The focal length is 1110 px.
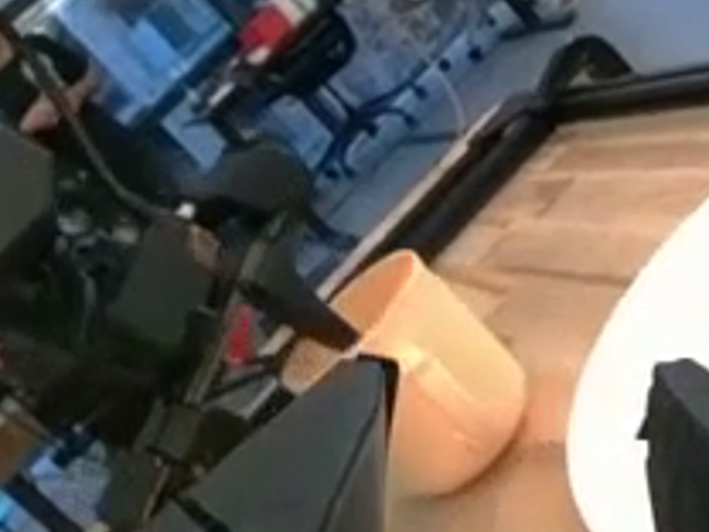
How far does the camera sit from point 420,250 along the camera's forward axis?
812mm

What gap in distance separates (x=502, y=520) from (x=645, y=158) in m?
0.274

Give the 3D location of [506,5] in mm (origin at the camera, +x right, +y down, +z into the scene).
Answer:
(578, -985, 4124)

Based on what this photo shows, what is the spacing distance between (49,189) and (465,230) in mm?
422

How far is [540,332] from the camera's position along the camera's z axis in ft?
1.914

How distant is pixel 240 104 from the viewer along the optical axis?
13.261 feet

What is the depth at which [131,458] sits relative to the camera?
19.08 inches

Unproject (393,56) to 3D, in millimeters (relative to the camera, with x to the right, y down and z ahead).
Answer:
(153, -779, 4093)

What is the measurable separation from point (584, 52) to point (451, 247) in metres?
0.189

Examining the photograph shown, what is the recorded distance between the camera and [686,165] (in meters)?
0.603

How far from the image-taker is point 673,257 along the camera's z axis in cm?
47.2

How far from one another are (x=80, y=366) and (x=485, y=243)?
34.9 centimetres

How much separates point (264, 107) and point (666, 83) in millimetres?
3447

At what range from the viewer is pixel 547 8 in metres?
4.143

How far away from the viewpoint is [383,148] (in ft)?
13.552

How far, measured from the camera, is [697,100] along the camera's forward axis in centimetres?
65.8

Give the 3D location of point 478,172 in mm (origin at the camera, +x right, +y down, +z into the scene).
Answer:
(95, -71, 826)

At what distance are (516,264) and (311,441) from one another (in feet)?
1.981
